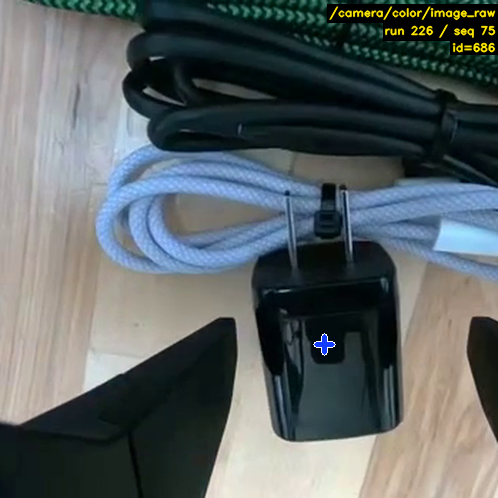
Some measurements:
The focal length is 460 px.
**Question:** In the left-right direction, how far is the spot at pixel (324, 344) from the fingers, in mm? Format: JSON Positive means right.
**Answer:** {"right_mm": -8}

